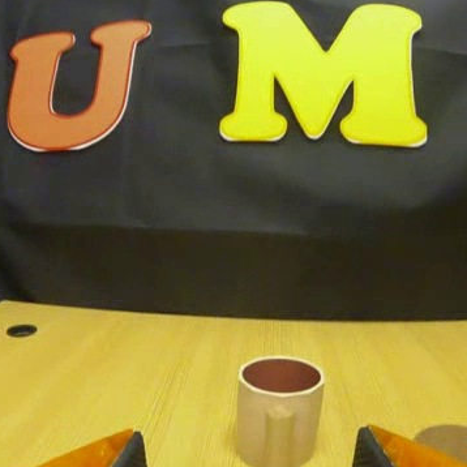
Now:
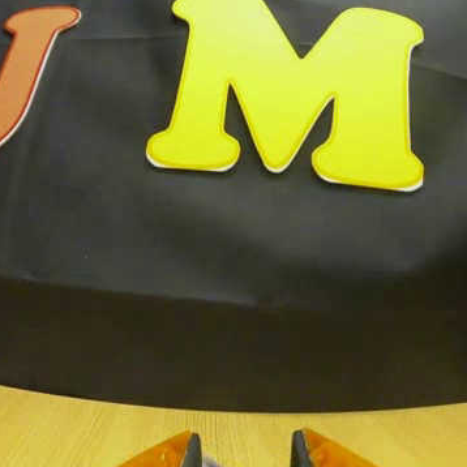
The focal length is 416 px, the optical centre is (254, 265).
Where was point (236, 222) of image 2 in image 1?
[289, 176]
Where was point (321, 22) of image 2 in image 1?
[339, 20]
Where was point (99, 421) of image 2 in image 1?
[194, 335]
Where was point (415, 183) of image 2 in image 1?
[421, 140]
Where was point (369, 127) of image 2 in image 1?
[382, 100]
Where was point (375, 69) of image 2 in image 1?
[383, 55]
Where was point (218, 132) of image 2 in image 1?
[269, 112]
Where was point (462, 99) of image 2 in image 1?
[459, 71]
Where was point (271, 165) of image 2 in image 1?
[311, 133]
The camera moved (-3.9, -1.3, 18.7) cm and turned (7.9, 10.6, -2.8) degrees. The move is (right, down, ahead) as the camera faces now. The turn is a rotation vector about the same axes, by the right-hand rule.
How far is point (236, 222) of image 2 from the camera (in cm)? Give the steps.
Match in image 1: (289, 176)
Lens distortion: too large to triangulate
Estimated depth ≈ 45.7 cm
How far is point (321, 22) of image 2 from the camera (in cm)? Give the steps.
Match in image 1: (339, 20)
Lens distortion: too large to triangulate
Estimated depth ≈ 44.8 cm
